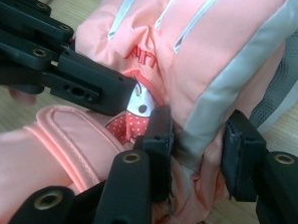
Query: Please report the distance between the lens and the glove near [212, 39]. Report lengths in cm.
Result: 6.8 centimetres
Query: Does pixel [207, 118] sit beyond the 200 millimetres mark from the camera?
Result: no
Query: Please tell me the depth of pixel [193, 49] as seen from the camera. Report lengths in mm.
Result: 73 millimetres
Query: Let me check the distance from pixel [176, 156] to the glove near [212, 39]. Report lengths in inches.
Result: 1.8 inches
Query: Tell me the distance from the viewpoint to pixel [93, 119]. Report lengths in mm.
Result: 88 millimetres
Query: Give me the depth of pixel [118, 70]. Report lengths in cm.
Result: 9.8 centimetres
